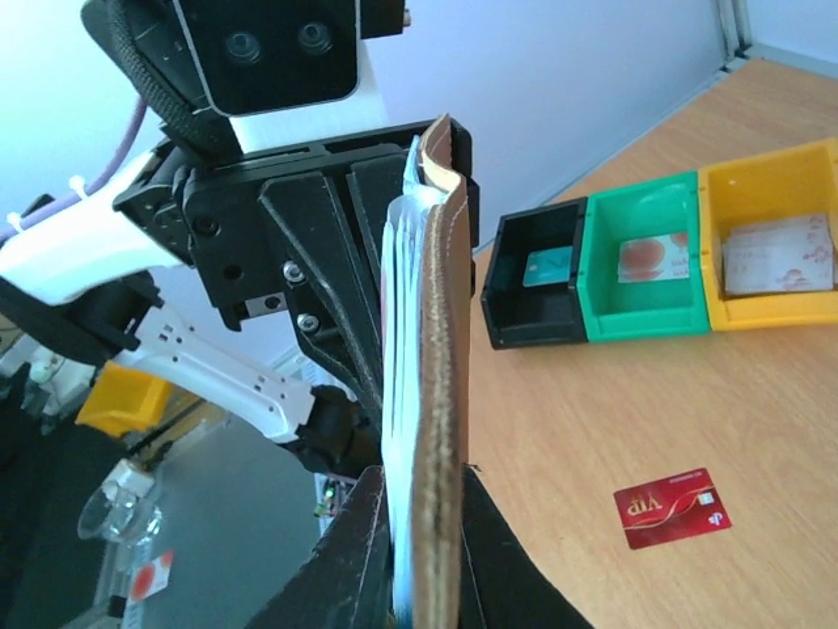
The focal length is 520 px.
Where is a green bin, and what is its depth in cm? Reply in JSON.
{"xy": [647, 270], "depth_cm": 60.9}
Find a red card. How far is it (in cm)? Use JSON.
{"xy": [673, 506], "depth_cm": 45.4}
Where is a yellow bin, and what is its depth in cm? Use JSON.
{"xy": [774, 249], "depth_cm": 51.5}
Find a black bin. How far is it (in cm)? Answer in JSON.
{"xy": [538, 282], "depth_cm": 67.6}
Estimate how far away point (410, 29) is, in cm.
65.9
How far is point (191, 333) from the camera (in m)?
0.501
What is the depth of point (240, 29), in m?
0.125
